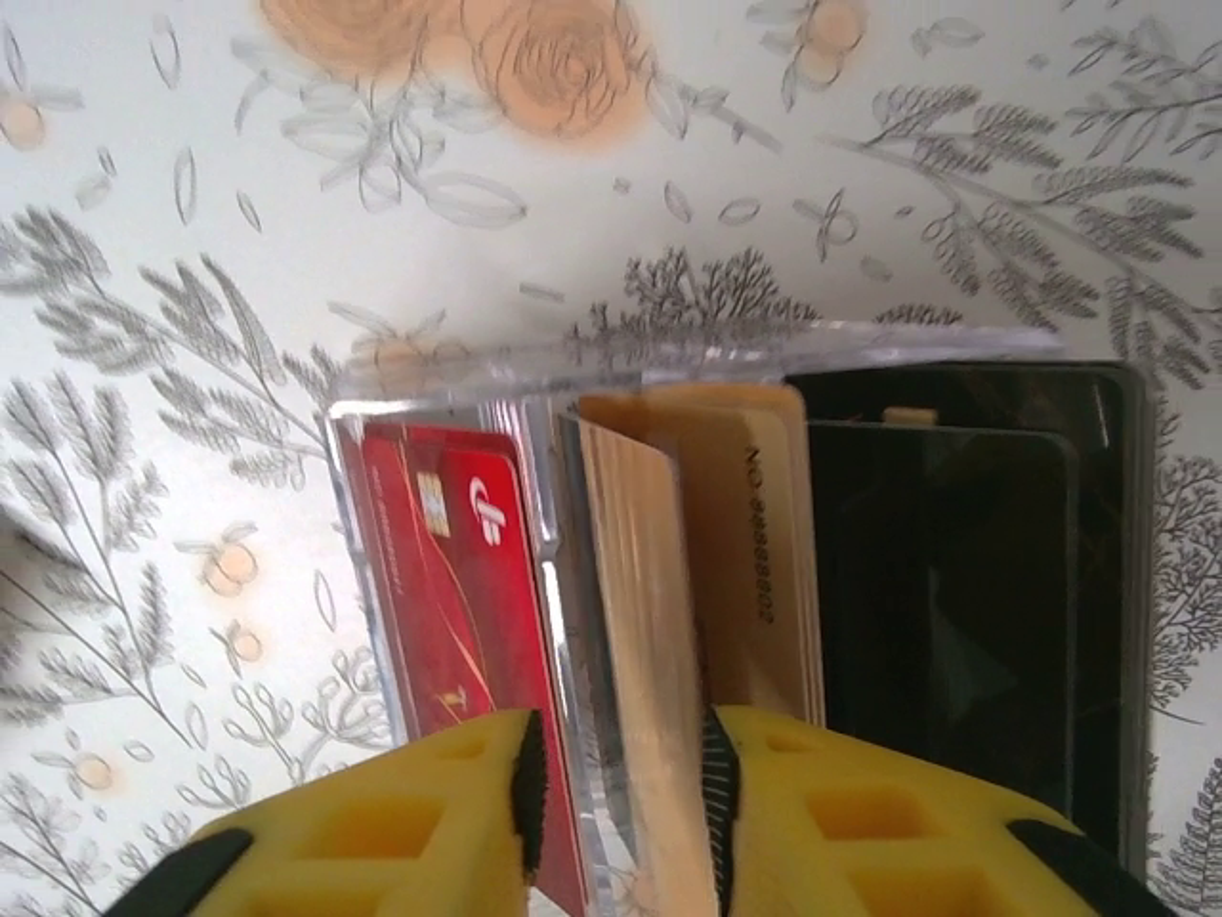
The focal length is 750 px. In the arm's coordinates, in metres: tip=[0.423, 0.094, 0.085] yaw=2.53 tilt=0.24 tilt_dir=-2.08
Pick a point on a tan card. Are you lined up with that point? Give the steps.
Tan card: pixel (640, 593)
Going straight down, the gripper lands at: (627, 684)
Offset right in the picture ≈ 0.002 m
Offset up in the picture ≈ 0.015 m
Picture right, in the arm's axes = (cos(yaw), sin(yaw)) = (cos(2.53), sin(2.53)) = (-0.819, 0.574)
Picture up, in the arm's axes = (-sin(yaw), cos(yaw)) = (-0.574, -0.819)
Move = offset right · picture right + offset up · picture up = 0.002 · (-0.819, 0.574) + 0.015 · (-0.574, -0.819) = (-0.010, -0.011) m
Target = tip + move = (0.423, 0.094) + (-0.010, -0.011) = (0.413, 0.083) m
Distance to move = √((-0.010)² + (-0.011)²) = 0.015 m
Lined up (within 0.02 m)? 0.015 < 0.02, so yes
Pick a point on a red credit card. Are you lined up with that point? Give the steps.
Red credit card: pixel (449, 574)
Going straight down, the gripper lands at: (627, 684)
Offset right in the picture ≈ -0.032 m
Offset up in the picture ≈ 0.007 m
Picture right, in the arm's axes = (cos(yaw), sin(yaw)) = (cos(2.53), sin(2.53)) = (-0.819, 0.574)
Picture up, in the arm's axes = (-sin(yaw), cos(yaw)) = (-0.574, -0.819)
Move = offset right · picture right + offset up · picture up = -0.032 · (-0.819, 0.574) + 0.007 · (-0.574, -0.819) = (0.022, -0.024) m
Target = tip + move = (0.423, 0.094) + (0.022, -0.024) = (0.445, 0.070) m
Distance to move = √(0.022² + (-0.024)²) = 0.033 m
Lined up (within 0.02 m)? 0.033 ≥ 0.02, so no
